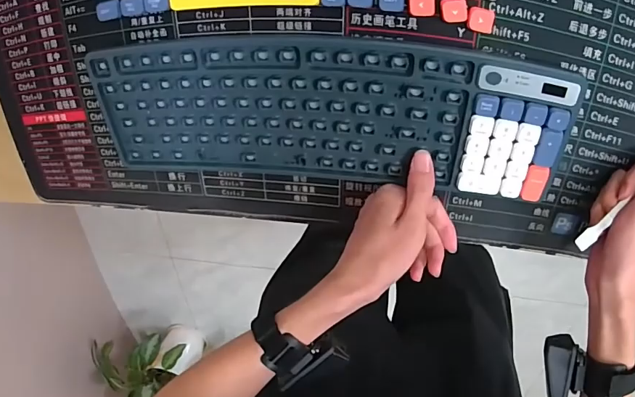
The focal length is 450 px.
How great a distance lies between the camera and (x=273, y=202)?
438mm

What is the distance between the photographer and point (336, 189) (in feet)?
1.349

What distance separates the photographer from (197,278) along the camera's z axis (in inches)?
72.17

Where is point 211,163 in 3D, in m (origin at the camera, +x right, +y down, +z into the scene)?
(-0.098, -0.034, 0.409)

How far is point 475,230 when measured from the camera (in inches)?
16.00

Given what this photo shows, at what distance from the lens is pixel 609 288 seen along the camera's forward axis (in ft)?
0.997

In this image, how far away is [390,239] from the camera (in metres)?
0.348

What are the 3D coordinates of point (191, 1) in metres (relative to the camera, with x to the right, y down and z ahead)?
(-0.095, -0.154, 0.308)

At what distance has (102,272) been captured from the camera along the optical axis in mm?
1878

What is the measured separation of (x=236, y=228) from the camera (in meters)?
1.603

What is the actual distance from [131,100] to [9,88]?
0.176 meters

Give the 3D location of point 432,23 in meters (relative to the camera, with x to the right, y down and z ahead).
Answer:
(0.081, -0.130, 0.299)

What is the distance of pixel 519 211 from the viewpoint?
383 millimetres
